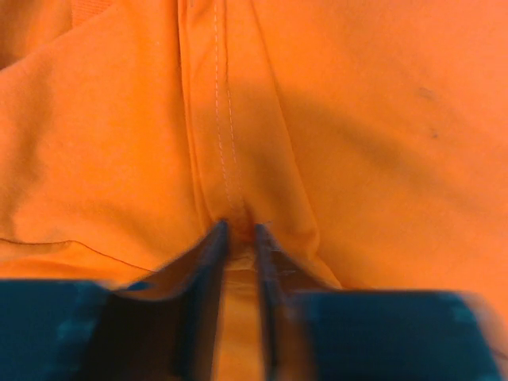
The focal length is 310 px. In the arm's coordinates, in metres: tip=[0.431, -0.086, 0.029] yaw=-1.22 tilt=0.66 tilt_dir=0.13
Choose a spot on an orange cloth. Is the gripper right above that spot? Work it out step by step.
Orange cloth: pixel (343, 123)
Spot straight below the gripper: (239, 225)
Gap right in the image ≈ 0.053 m
Gap up in the image ≈ 0.050 m
Image right, in the arm's axes = (cos(yaw), sin(yaw)) = (cos(-1.22), sin(-1.22)) = (0.344, -0.939)
Image up, in the arm's axes = (-sin(yaw), cos(yaw)) = (0.939, 0.344)
Move = gap right × image right + gap up × image up = 0.053 × (0.344, -0.939) + 0.050 × (0.939, 0.344) = (0.065, -0.033) m
Target = tip + move = (0.431, -0.086) + (0.065, -0.033) = (0.496, -0.119) m
Length of the move = √(0.065² + (-0.033)²) = 0.073 m
Lined up (within 0.02 m)? 0.073 ≥ 0.02, so no
